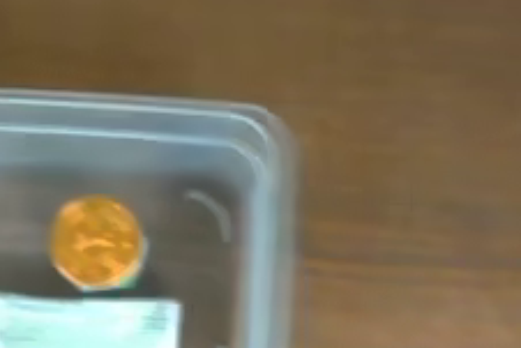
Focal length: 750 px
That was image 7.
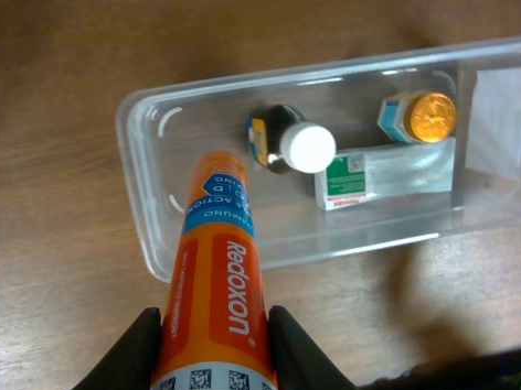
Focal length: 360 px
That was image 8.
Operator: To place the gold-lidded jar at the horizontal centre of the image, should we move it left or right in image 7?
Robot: right
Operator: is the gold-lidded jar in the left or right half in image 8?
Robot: right
